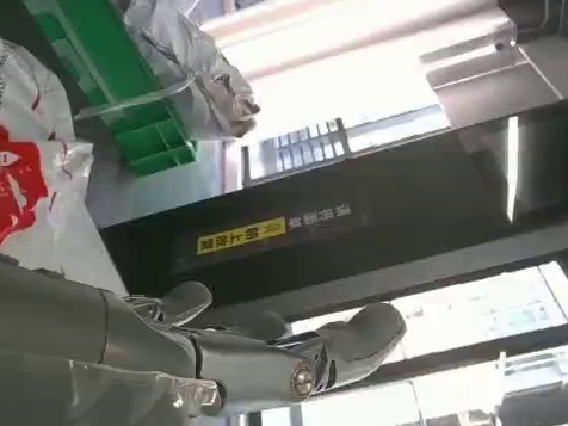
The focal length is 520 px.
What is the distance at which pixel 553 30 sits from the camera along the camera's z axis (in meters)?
4.369

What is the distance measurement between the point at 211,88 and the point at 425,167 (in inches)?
10.98

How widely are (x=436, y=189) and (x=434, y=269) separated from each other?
0.084m

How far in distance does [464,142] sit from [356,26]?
174.23 inches

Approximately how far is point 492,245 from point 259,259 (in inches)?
8.44

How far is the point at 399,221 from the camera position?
1.623 ft

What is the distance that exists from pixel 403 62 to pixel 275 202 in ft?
14.240

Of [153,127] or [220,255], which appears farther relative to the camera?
[153,127]

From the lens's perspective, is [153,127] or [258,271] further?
[153,127]

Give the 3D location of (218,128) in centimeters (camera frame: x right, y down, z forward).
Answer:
(-8.4, -11.0, 66.5)

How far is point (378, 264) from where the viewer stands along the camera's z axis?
1.544 feet

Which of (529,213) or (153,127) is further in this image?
(153,127)

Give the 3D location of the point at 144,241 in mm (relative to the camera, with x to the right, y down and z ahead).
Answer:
(-153, 31, 566)

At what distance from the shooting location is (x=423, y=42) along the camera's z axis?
454.2cm

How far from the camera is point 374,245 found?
0.485 meters

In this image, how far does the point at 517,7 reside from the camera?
14.414 ft

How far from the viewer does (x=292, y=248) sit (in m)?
0.506

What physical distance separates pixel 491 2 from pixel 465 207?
15.273 feet

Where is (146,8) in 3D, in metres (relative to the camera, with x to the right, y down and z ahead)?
(-0.154, -0.227, 0.562)

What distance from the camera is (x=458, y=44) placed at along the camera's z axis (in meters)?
4.485

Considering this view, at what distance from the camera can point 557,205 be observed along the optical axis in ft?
1.516
